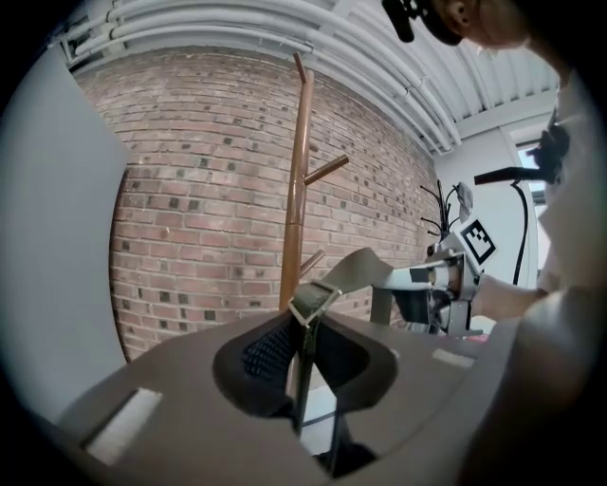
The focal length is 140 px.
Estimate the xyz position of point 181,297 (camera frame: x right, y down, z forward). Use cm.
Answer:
(-44.9, 20.5, 42.0)

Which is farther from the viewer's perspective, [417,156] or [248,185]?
[417,156]

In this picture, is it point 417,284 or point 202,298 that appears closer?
point 417,284

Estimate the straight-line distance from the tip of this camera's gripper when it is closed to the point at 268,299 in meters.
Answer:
0.498

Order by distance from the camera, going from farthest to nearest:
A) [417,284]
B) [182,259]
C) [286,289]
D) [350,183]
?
1. [350,183]
2. [182,259]
3. [286,289]
4. [417,284]

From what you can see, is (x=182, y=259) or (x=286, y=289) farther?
(x=182, y=259)

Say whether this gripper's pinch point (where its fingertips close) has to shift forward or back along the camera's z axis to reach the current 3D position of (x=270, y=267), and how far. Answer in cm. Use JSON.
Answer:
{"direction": "forward", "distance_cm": 44.8}

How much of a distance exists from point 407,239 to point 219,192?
122.9 cm

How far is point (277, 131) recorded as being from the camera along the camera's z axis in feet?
1.872

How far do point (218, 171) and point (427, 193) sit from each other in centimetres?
181.7

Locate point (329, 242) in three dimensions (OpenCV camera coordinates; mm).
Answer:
(129, 0, 666)

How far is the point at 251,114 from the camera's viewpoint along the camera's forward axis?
0.521 m

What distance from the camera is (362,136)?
31.64 inches

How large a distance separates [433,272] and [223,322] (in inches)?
25.38

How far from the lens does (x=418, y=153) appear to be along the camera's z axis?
3.957 feet

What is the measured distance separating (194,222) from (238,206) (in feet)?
0.569

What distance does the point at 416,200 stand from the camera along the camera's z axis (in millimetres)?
1058

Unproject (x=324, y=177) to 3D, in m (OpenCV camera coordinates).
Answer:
(0.111, -0.318, 0.663)

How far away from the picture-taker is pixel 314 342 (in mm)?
86

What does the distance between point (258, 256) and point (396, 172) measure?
1173 millimetres

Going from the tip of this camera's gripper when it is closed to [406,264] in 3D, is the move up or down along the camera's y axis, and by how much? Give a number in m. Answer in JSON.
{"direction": "down", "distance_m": 0.114}

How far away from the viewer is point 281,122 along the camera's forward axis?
0.579m

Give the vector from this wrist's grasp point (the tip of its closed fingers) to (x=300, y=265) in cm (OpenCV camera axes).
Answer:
(-1.2, -1.4, 13.3)

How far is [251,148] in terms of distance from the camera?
0.527 metres

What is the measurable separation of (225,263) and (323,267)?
0.420 m

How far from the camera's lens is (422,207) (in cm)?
110.7

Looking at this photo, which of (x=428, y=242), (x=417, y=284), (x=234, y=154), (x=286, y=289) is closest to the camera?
(x=417, y=284)
